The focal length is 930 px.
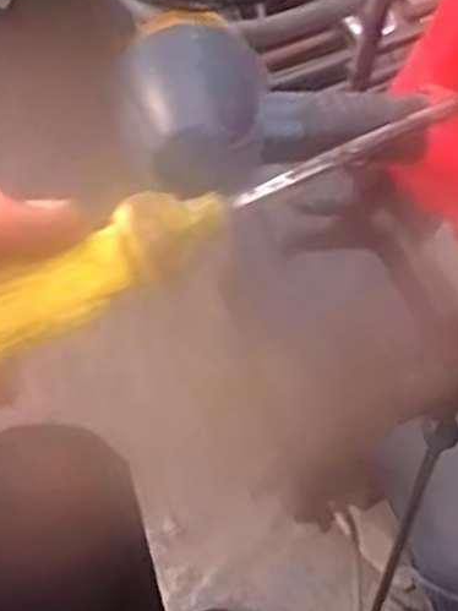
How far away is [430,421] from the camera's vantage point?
0.447m

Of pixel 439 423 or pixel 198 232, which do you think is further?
pixel 439 423

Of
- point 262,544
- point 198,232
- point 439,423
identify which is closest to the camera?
point 198,232

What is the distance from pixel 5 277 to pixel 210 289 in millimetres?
814

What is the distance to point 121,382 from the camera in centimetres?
107.0

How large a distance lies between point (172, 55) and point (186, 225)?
0.194 ft

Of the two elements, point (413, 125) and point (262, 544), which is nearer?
point (413, 125)

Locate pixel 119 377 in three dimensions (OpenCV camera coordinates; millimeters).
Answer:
(-125, 84, 1073)

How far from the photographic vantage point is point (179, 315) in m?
1.069

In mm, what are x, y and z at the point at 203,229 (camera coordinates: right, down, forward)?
(-7, -21, 257)

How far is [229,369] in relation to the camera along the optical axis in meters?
1.052

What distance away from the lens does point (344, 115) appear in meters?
0.276

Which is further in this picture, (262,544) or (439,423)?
(262,544)

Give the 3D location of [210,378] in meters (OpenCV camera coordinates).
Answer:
(-0.021, 0.084, 1.052)

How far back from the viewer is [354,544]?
0.841m

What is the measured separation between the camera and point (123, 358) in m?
1.077

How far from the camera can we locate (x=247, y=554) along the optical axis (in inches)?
38.65

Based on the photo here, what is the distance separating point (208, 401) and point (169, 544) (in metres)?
0.163

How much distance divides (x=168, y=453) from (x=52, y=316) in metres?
0.791

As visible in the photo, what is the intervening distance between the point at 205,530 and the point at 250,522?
0.163ft

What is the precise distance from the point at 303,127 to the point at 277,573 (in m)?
0.770

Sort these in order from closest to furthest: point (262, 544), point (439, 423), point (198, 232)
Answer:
point (198, 232) → point (439, 423) → point (262, 544)

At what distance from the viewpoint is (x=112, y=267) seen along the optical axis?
0.833ft
